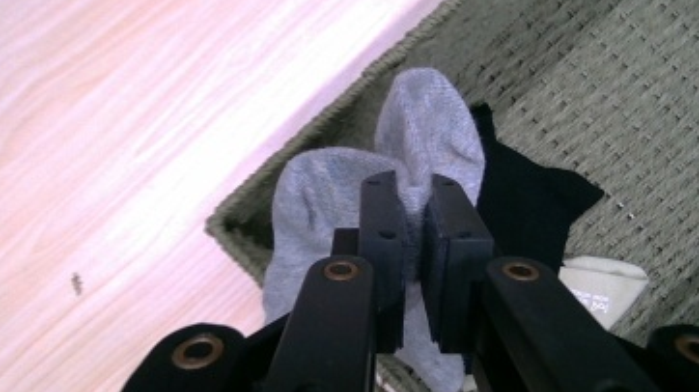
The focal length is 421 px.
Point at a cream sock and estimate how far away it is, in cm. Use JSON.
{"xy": [601, 286], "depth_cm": 27.1}
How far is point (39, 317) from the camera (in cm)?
29.5
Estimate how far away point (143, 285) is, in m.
0.296
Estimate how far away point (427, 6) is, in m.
0.309
